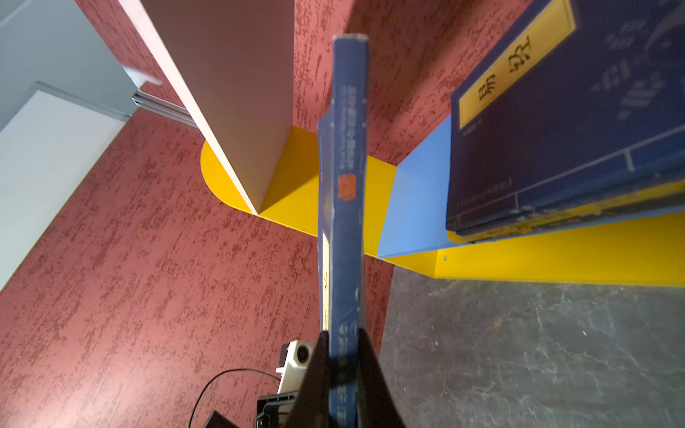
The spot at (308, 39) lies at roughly 0.463 m from the camera.
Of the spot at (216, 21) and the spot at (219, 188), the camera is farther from the spot at (219, 188).
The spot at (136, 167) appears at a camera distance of 0.717 m.
